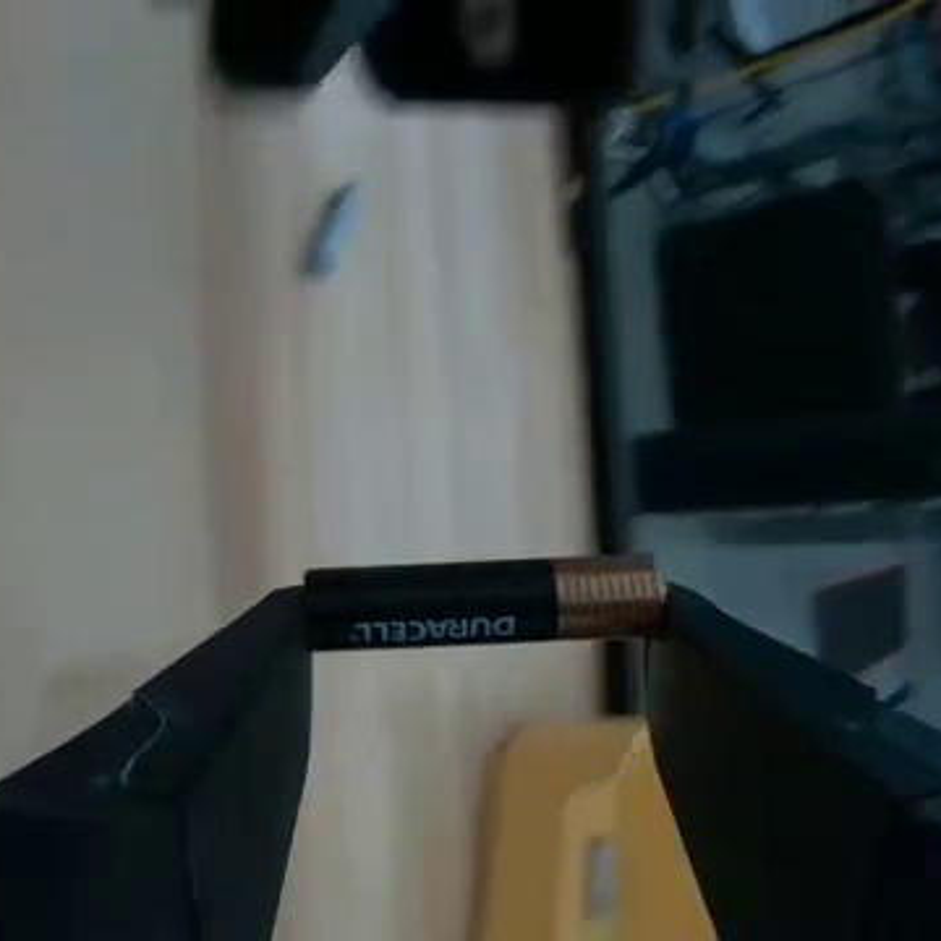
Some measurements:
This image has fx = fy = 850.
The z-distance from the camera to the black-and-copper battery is 3.8 inches.
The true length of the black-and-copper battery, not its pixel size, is 1.6 inches.
